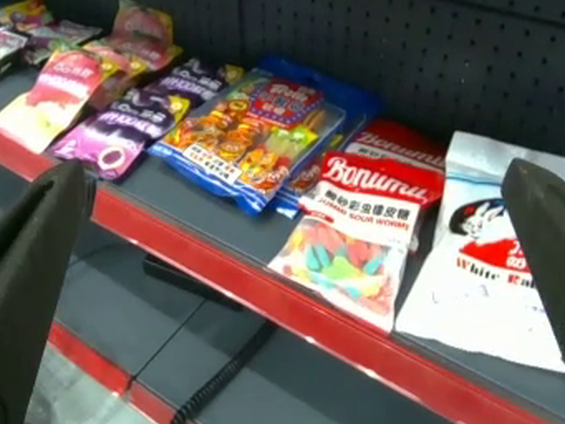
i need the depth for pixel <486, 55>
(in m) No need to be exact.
0.60 m
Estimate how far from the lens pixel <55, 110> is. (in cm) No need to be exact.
69 cm
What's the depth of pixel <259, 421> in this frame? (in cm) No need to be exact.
86 cm
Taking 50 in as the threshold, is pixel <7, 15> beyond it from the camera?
no
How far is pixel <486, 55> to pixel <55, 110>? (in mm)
524 mm
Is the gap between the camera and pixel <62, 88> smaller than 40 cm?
no
